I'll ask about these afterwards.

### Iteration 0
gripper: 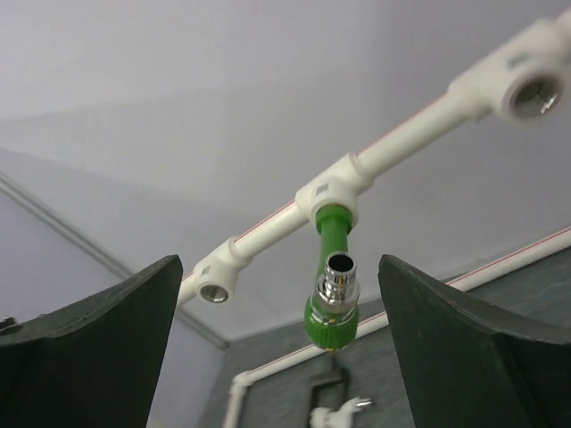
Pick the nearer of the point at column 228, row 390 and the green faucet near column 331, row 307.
the green faucet near column 331, row 307

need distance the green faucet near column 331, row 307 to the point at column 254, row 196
20.5 inches


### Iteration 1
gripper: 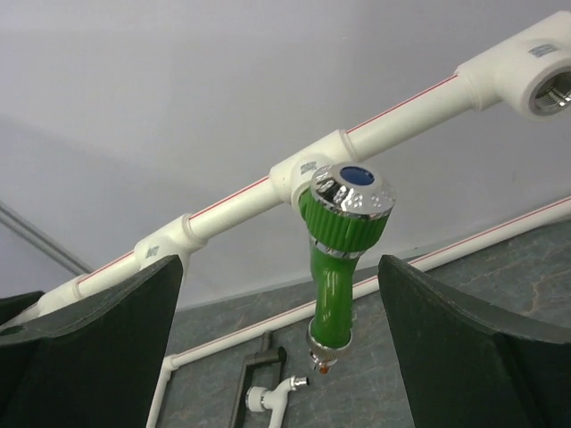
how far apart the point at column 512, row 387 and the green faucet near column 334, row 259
3.9 inches

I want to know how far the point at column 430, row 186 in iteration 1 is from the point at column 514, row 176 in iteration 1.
4.8 inches


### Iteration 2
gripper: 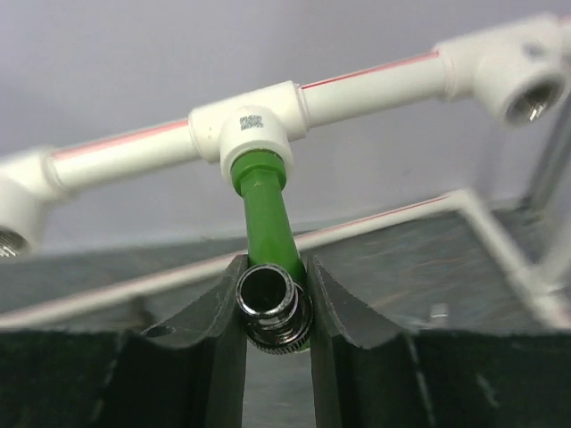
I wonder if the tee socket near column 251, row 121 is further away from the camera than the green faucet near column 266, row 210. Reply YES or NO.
YES

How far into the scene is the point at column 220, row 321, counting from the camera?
3.2 inches

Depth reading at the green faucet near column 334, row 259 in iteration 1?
6.3 inches


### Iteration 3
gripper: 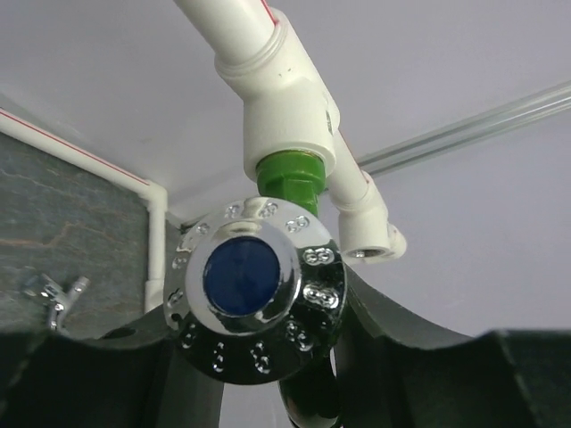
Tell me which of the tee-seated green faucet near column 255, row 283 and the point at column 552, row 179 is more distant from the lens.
the point at column 552, row 179

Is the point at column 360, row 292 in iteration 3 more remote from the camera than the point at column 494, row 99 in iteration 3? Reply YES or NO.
NO

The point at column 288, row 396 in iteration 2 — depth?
18.0 inches

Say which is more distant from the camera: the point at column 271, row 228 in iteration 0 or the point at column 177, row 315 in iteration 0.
the point at column 177, row 315 in iteration 0

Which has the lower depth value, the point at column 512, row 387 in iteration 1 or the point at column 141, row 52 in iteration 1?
the point at column 512, row 387 in iteration 1

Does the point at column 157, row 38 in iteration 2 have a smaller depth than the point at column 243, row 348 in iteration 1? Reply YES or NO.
YES

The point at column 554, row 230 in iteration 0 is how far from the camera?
21.9 inches

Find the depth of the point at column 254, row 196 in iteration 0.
27.1 inches

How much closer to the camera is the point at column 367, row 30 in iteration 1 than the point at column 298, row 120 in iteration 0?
4.8 inches

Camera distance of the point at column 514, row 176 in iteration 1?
21.1 inches

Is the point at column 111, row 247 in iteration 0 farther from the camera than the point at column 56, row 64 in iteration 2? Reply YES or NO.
YES

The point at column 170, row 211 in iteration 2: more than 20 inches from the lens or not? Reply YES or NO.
YES

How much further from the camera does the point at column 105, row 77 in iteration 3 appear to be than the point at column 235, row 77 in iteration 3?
12.3 inches

